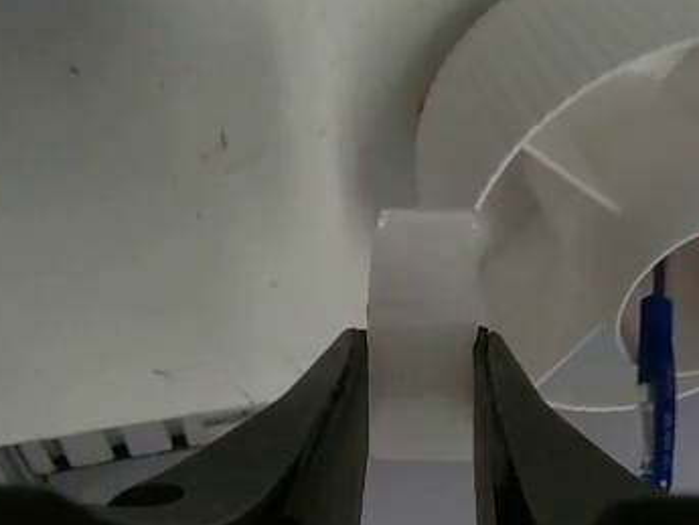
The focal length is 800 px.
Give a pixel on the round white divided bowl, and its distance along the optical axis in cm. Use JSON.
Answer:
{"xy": [618, 27], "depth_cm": 21.1}

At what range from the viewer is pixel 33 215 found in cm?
31.8

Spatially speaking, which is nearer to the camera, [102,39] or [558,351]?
[558,351]

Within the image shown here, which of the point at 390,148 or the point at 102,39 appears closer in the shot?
the point at 102,39

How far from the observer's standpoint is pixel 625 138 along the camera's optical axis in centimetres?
24.4

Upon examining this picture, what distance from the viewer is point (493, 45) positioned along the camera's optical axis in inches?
9.61

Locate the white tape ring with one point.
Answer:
(428, 311)

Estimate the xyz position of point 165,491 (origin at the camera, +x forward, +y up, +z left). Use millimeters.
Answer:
(74, -21, 16)

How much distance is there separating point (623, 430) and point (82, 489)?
0.293 m

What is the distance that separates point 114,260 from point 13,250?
37 mm

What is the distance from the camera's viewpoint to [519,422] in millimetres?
94

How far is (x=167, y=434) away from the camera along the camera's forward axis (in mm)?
427

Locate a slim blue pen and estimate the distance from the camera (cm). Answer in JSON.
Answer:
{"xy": [657, 384], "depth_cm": 22.4}

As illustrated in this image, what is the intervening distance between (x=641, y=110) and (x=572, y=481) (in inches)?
8.21

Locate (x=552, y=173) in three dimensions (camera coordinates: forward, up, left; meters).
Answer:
(0.259, 0.030, -0.068)

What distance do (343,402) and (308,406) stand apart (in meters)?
0.011

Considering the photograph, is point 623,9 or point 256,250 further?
point 256,250

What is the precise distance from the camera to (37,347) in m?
0.360

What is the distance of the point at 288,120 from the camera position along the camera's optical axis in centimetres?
30.4

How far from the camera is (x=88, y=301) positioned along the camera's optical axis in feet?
1.139
